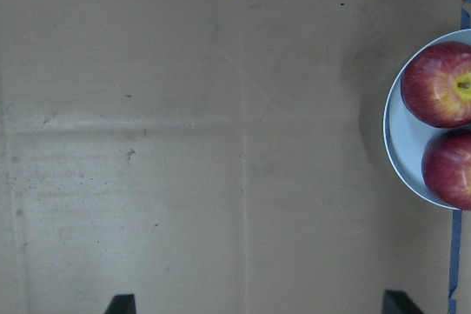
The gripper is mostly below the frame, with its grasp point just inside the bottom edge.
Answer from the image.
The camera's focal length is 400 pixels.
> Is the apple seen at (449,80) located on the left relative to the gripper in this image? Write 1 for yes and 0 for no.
0
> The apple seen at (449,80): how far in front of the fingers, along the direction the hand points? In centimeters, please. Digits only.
20.2
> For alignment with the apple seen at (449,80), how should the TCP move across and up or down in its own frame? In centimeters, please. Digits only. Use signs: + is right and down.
[18.0, -10.2]
